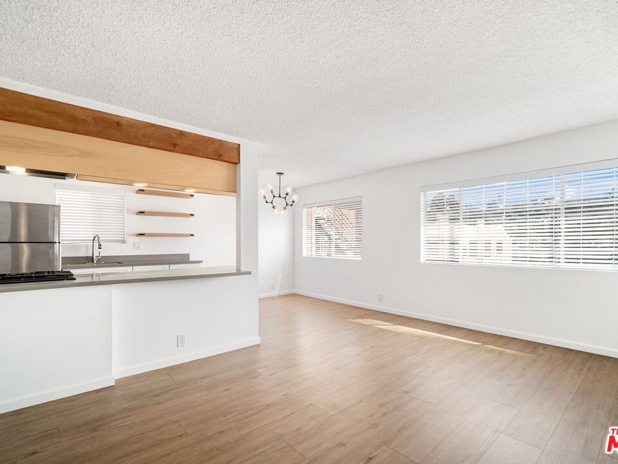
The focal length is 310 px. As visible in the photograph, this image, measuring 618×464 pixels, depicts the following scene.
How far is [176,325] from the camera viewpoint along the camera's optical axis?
344cm

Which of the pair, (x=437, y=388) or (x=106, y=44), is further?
(x=437, y=388)

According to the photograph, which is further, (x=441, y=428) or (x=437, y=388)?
(x=437, y=388)

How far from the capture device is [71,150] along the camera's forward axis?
2914mm

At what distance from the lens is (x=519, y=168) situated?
425 cm

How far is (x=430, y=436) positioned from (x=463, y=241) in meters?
3.40

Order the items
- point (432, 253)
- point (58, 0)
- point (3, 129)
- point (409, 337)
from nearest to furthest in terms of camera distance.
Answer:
1. point (58, 0)
2. point (3, 129)
3. point (409, 337)
4. point (432, 253)

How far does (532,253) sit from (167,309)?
182 inches

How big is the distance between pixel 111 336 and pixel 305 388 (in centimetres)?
187

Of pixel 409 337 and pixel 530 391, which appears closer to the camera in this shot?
pixel 530 391

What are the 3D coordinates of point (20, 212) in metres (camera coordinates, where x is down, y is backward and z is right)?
(-0.24, -3.98, -3.66)

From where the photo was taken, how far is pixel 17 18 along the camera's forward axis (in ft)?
6.15

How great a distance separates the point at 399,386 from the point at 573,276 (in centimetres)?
272

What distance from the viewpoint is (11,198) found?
411 centimetres

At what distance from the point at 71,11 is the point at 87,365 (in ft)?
8.92

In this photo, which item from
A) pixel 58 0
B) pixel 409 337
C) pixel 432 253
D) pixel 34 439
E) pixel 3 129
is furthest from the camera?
pixel 432 253

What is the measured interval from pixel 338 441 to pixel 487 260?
12.0ft

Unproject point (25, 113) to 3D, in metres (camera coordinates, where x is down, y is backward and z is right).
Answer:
(-1.02, -2.69, -2.43)

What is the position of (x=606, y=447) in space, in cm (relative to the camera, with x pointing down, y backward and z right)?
(141, -203, 195)

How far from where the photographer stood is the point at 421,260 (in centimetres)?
535

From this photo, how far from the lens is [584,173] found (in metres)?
3.77

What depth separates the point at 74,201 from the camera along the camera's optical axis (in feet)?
15.9

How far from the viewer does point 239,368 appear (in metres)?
3.28
